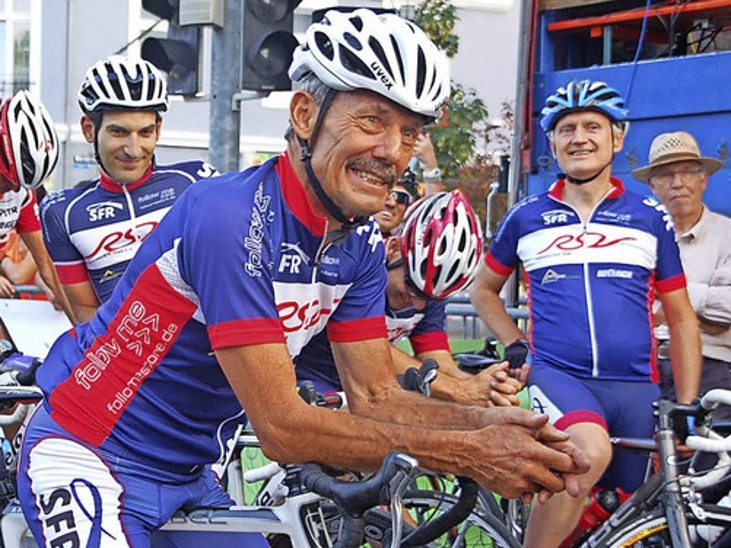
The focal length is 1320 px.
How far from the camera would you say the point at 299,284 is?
9.31ft

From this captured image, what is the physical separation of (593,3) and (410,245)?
11.3ft

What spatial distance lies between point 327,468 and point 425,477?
8.66 feet

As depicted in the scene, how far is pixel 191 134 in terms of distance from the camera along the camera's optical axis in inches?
1023

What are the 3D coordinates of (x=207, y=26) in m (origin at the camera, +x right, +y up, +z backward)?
(-0.87, 1.36, -7.25)

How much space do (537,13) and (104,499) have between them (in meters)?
5.96

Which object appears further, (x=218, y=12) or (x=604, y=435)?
(x=218, y=12)

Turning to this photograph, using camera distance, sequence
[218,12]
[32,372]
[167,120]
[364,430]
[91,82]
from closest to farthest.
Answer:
[364,430], [32,372], [91,82], [218,12], [167,120]

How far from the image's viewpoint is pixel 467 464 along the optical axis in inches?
98.4

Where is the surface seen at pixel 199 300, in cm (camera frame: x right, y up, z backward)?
(-34, -6, -271)

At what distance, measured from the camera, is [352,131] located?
2.75 metres

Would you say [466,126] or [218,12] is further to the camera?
[466,126]

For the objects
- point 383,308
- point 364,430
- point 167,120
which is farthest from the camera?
point 167,120

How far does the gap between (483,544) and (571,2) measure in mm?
4228

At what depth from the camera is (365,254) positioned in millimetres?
3038

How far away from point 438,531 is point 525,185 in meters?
5.70

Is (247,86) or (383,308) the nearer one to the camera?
(383,308)

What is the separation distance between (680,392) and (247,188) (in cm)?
300

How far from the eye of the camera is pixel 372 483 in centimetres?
244

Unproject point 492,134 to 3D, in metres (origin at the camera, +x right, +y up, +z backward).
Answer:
(2.00, 2.19, -20.91)

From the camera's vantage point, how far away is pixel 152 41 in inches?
286

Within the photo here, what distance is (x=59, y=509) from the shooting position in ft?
9.31

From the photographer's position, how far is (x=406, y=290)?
5.21 metres
